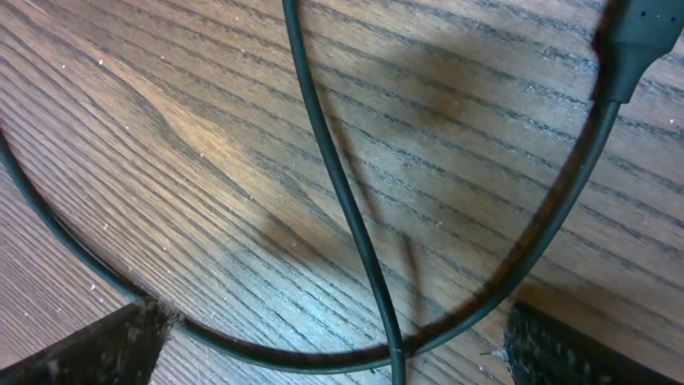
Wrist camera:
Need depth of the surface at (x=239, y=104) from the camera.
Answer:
11.5 cm.
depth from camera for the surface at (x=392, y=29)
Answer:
9.6 cm.
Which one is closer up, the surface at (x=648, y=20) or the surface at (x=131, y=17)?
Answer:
The surface at (x=648, y=20).
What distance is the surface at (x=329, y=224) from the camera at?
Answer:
11.1 cm.
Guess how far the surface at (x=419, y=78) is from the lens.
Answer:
9.6 cm.
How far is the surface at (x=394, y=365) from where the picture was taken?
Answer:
10.8 cm.
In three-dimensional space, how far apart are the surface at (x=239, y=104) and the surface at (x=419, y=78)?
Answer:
5.8 cm.
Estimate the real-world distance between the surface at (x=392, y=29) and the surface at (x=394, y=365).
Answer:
10.0 cm.
